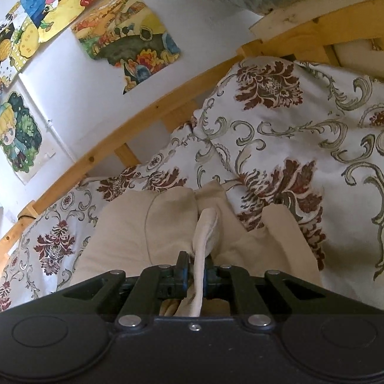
### What's nearer the camera in this picture, the wall posters at (131, 56) or pixel (216, 105)?
pixel (216, 105)

### How far does pixel (148, 113) lie from the point of view of this shot in centimetres? Leave out the unit.
65.8

### If I'm looking through this camera, how far away is pixel (313, 94) in centimetres? Leave out the unit.
33.9

### depth of pixel (67, 97)
(Unit: centimetres) Leave out the unit.
66.7

